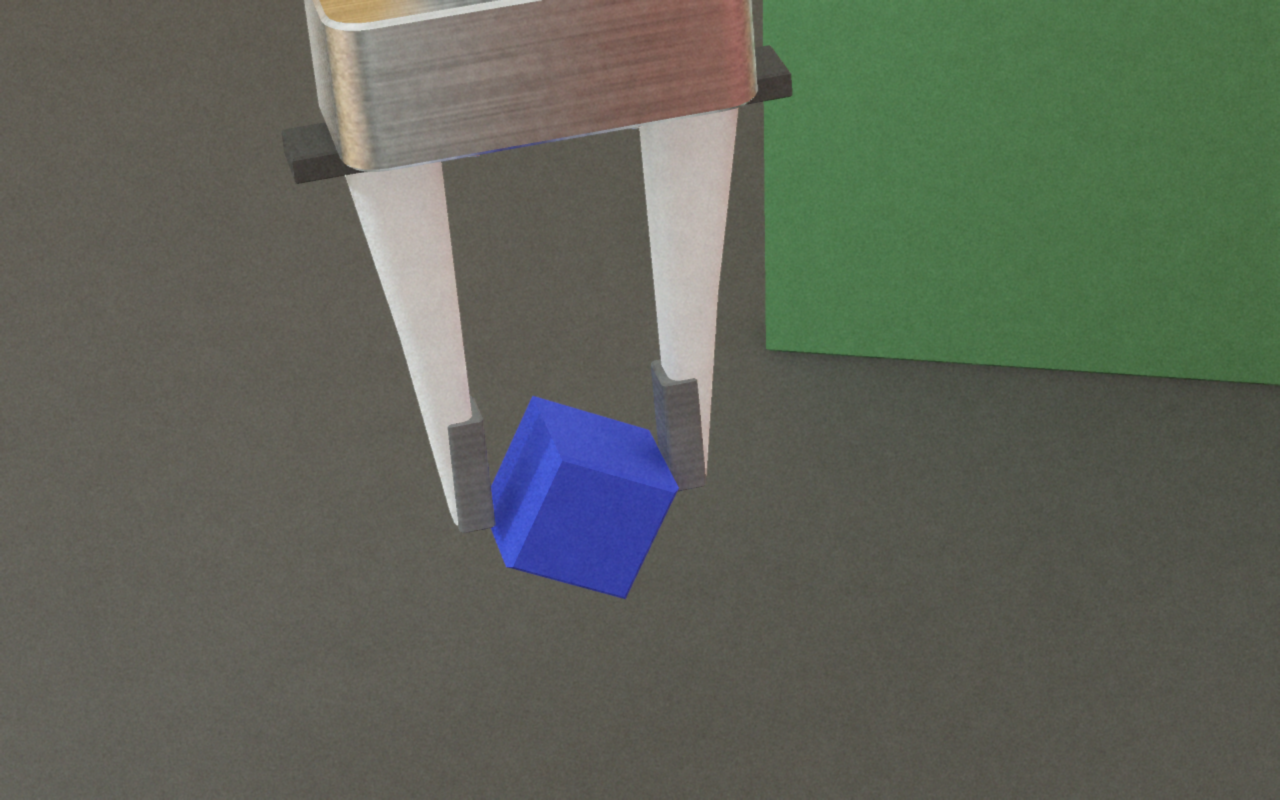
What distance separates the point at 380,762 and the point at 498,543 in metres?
1.352

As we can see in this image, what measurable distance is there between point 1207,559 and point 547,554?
5.052 ft

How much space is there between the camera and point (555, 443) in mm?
741

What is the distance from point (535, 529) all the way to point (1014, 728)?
4.557 feet

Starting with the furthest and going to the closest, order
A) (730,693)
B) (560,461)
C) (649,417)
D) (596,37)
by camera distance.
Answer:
(649,417)
(730,693)
(560,461)
(596,37)

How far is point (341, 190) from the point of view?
2658 millimetres

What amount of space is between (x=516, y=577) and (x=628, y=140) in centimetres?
57.7

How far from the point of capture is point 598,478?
2.431 feet

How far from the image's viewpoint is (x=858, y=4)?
7.470 ft

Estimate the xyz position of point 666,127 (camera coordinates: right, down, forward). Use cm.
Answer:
(0.6, -5.8, 71.4)

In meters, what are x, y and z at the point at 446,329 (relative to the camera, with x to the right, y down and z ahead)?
(-0.042, -0.015, 0.725)

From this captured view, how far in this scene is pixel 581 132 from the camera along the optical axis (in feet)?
2.272

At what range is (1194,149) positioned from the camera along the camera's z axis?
2297 millimetres

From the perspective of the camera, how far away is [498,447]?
2.363 metres

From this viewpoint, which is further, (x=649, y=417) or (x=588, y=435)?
(x=649, y=417)

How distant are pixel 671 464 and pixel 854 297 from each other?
1.665 m

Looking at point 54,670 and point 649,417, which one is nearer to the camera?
point 54,670

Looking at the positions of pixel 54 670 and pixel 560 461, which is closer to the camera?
pixel 560 461

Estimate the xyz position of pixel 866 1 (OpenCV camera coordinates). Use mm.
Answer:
(153, -269, 2275)

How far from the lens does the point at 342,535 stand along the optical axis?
228.3 cm

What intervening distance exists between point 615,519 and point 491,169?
1946 millimetres

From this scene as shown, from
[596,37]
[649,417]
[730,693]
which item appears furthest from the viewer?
[649,417]

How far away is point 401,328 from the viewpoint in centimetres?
72.4
